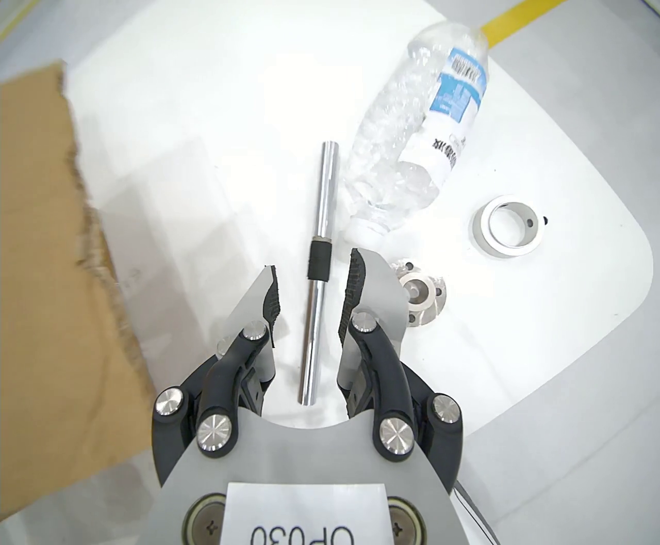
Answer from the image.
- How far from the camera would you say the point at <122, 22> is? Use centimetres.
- 116.4 centimetres
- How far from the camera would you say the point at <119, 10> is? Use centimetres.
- 118.4 centimetres
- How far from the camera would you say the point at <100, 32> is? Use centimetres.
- 118.1 centimetres
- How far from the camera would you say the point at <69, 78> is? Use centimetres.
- 115.5 centimetres
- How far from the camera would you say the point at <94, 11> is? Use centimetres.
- 122.2 centimetres
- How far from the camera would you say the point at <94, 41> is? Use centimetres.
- 118.0 centimetres
